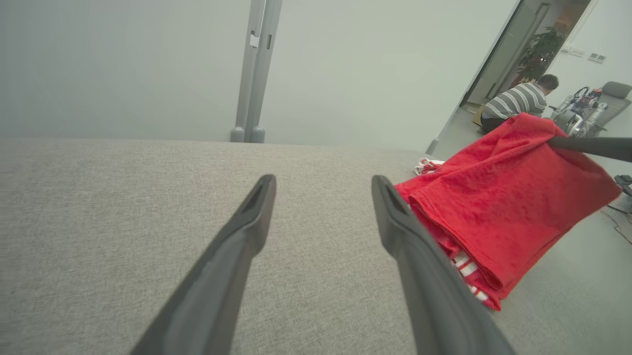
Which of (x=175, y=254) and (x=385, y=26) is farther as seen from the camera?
(x=385, y=26)

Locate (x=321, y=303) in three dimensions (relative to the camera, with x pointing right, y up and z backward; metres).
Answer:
(0.003, -0.107, -0.194)

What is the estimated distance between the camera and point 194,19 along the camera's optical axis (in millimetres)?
495

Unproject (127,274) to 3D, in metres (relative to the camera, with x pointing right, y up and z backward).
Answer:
(-0.135, -0.074, -0.167)

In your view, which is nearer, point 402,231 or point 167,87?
point 402,231

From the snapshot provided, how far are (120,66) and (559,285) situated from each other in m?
0.859

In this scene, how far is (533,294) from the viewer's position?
294 mm

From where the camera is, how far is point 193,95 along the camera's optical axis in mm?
588

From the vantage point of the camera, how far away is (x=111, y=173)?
0.240 meters

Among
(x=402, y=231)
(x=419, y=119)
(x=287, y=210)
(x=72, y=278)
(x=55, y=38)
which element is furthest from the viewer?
(x=419, y=119)

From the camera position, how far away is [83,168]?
235 mm

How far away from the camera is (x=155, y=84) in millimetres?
536

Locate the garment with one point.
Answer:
[503, 197]

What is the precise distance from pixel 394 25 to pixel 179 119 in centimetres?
65.8

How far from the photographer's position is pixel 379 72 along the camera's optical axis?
2.588 feet

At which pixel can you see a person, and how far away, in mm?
[518,99], 2200 mm

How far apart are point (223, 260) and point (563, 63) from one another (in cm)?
384.3

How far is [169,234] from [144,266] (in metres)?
0.032

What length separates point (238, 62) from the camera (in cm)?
58.8
